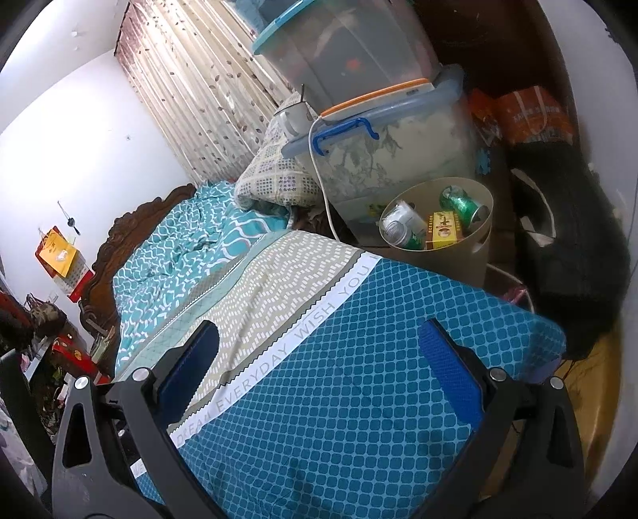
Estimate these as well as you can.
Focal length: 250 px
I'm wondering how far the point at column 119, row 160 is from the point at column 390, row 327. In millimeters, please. 2732 millimetres
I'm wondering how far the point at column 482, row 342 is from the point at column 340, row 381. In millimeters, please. 151 millimetres
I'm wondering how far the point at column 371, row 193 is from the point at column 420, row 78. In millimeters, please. 302 millimetres
